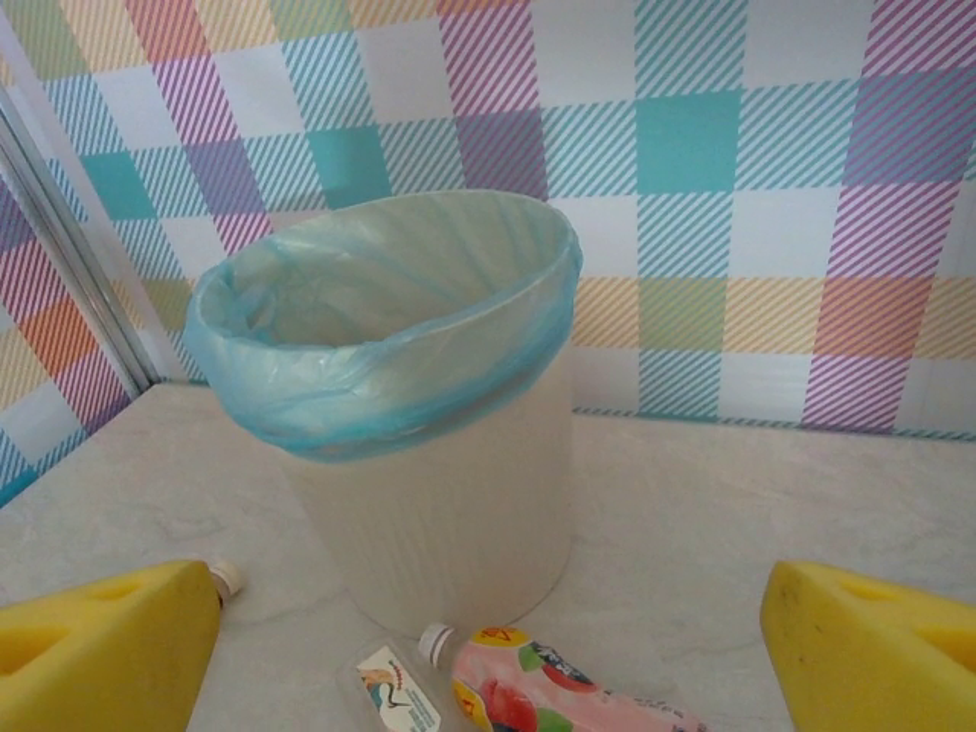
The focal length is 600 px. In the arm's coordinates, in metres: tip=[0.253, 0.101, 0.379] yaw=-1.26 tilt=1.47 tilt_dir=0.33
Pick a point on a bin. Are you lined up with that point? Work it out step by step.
Bin: pixel (459, 504)
Going straight down, the gripper lands: below the picture
Gap right in the picture ~ -0.047 m
Gap up in the picture ~ 0.226 m
Picture right, in the arm's axes = (cos(yaw), sin(yaw)) = (cos(-1.26), sin(-1.26)) = (0.306, -0.952)
Picture up, in the arm's axes = (-sin(yaw), cos(yaw)) = (0.952, 0.306)
Move = gap right * picture right + gap up * picture up = -0.047 * (0.306, -0.952) + 0.226 * (0.952, 0.306) = (0.201, 0.114) m
Target = tip + move = (0.253, 0.101) + (0.201, 0.114) = (0.454, 0.215) m
Length of the move = sqrt(0.201**2 + 0.114**2) = 0.231 m
Lined up (within 0.02 m)? 0.231 >= 0.02, so no
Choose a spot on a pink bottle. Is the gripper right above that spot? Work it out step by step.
Pink bottle: pixel (572, 705)
Going straight down, the gripper lands: below the picture
Gap right in the picture ~ 0.009 m
Gap up in the picture ~ 0.147 m
Picture right, in the arm's axes = (cos(yaw), sin(yaw)) = (cos(-1.26), sin(-1.26)) = (0.306, -0.952)
Picture up, in the arm's axes = (-sin(yaw), cos(yaw)) = (0.952, 0.306)
Move = gap right * picture right + gap up * picture up = 0.009 * (0.306, -0.952) + 0.147 * (0.952, 0.306) = (0.143, 0.036) m
Target = tip + move = (0.253, 0.101) + (0.143, 0.036) = (0.396, 0.137) m
Length of the move = sqrt(0.143**2 + 0.036**2) = 0.147 m
Lined up (within 0.02 m)? 0.147 >= 0.02, so no
